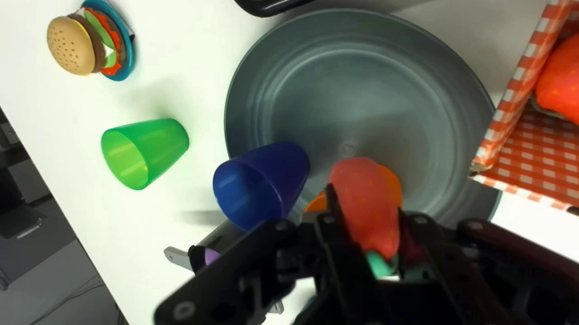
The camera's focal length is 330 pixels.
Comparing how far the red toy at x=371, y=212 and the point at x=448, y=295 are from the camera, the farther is the red toy at x=371, y=212.
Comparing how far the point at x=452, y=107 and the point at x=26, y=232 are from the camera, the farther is the point at x=26, y=232.
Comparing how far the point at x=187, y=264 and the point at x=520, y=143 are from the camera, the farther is the point at x=187, y=264.
